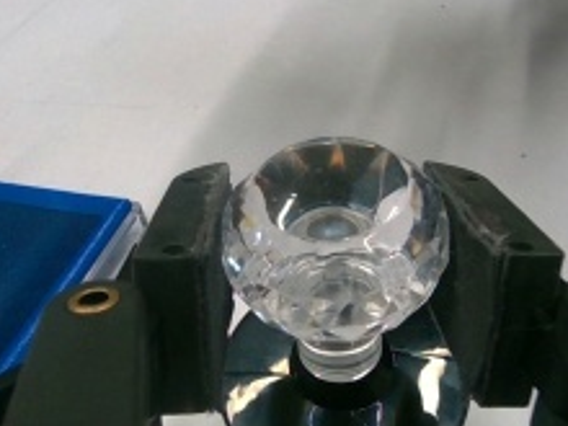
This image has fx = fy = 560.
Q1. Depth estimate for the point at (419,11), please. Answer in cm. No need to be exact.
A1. about 31 cm

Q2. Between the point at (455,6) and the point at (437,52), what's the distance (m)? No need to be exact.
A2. about 0.05 m

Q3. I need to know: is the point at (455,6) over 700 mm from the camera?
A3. nope

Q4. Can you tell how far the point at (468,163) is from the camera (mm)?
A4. about 217 mm

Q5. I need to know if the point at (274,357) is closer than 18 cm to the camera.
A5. yep

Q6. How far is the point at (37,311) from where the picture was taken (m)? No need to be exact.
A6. about 0.17 m

